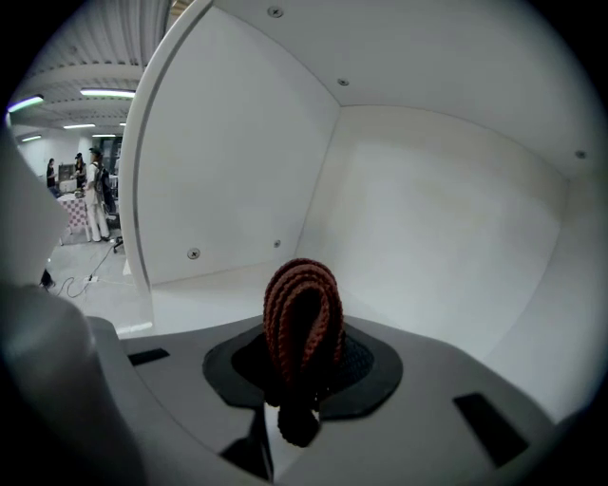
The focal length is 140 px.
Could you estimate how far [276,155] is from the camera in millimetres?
168

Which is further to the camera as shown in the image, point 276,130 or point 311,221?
point 311,221

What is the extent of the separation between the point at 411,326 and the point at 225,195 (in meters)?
0.307

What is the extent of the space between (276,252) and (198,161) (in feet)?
0.579

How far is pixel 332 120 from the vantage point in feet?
0.646

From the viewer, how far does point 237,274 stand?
0.620ft

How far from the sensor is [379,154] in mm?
176

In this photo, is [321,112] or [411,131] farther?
[321,112]

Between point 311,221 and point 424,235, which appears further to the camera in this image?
point 311,221

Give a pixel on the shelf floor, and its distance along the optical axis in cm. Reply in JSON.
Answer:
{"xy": [209, 284], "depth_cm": 15.6}

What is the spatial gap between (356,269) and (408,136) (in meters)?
0.212

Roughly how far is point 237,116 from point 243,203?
0.100 meters

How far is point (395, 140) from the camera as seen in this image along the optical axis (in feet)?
0.520

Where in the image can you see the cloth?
(302, 308)

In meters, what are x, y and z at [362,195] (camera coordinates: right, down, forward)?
(0.085, -0.069, 0.201)

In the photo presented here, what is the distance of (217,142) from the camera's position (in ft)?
0.373

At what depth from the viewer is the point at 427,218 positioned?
15.1 cm

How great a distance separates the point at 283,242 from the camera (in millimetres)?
248

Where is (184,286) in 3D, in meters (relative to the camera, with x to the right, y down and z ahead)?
(-0.142, 0.053, 0.135)
